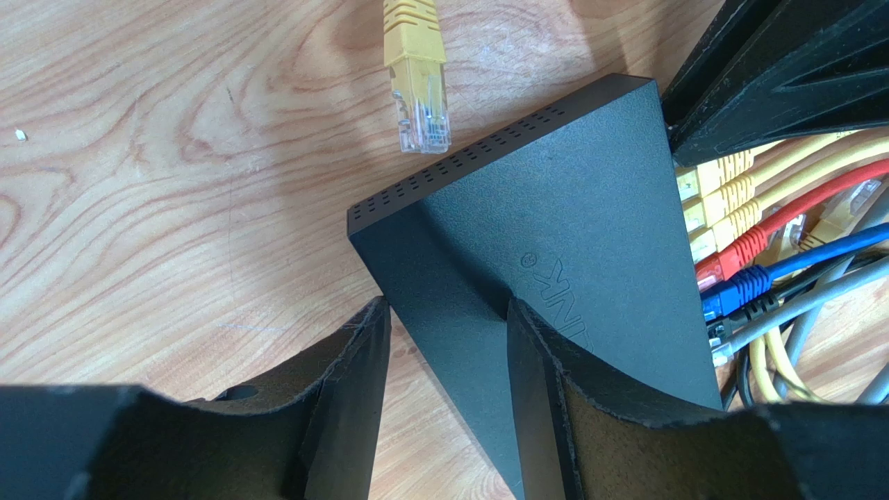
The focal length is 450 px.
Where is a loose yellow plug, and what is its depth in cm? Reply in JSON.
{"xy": [418, 83], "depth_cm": 11.3}
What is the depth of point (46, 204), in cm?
13.2
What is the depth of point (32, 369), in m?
0.153
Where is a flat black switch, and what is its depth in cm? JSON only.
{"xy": [563, 228], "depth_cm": 14.2}
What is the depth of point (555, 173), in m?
0.134
